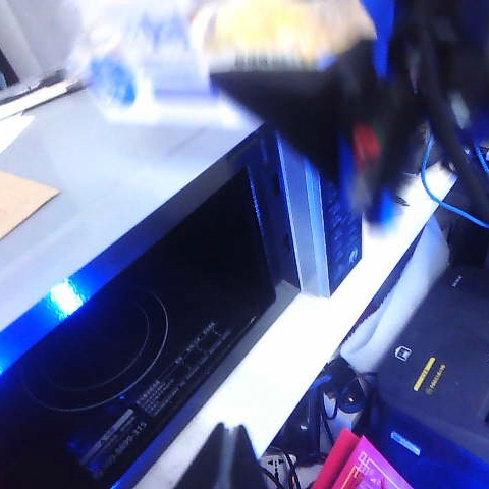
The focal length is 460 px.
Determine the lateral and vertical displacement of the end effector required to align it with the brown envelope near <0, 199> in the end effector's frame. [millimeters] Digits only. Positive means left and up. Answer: 192, -54
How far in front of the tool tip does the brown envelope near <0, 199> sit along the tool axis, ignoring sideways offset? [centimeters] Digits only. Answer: 24.4
